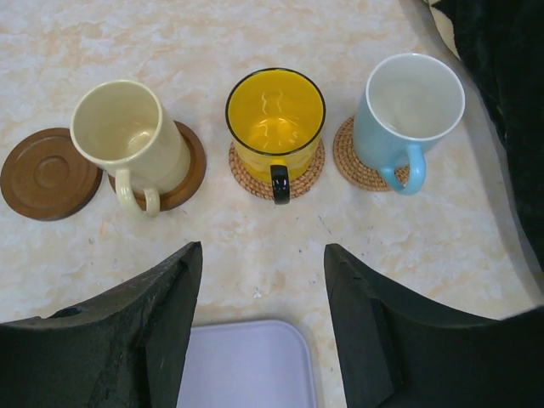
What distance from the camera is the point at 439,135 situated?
0.864ft

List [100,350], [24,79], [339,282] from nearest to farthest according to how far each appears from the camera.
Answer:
[100,350], [339,282], [24,79]

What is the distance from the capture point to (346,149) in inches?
14.78

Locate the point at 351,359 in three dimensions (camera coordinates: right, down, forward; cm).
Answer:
(2.5, 4.9, 10.5)

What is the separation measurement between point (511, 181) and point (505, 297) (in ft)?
0.398

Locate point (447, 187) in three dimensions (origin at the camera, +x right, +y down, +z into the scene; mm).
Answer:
(194, -21, 366)

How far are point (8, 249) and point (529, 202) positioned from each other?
54.1 centimetres

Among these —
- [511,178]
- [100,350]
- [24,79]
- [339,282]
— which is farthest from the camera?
[24,79]

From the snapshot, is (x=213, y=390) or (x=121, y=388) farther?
(x=213, y=390)

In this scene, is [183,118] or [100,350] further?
[183,118]

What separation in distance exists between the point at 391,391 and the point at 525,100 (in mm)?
349

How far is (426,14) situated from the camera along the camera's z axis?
0.430 m

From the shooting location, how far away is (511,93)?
1.068 feet

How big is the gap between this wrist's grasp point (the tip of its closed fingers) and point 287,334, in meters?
0.206

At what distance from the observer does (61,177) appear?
1.218ft

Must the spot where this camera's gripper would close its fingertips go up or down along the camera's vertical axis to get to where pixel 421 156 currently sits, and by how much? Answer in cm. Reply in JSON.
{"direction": "up", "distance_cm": 6.0}

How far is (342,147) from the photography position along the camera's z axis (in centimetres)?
37.7

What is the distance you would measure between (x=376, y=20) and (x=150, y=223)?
0.380m

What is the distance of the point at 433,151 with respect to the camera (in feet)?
1.241

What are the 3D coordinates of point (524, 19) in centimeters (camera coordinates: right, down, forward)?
(23.0, -17.0, 30.1)

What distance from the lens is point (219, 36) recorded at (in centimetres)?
42.7

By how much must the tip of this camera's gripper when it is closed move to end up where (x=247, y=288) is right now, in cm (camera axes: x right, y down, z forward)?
(-2.1, 6.4, 19.3)

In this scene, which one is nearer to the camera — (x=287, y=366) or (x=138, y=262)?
(x=287, y=366)

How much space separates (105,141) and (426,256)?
34.6 cm

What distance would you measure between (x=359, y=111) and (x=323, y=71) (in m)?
0.137

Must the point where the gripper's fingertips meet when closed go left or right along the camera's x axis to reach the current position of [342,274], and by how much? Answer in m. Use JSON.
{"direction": "right", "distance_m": 0.028}

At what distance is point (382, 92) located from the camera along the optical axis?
0.316m
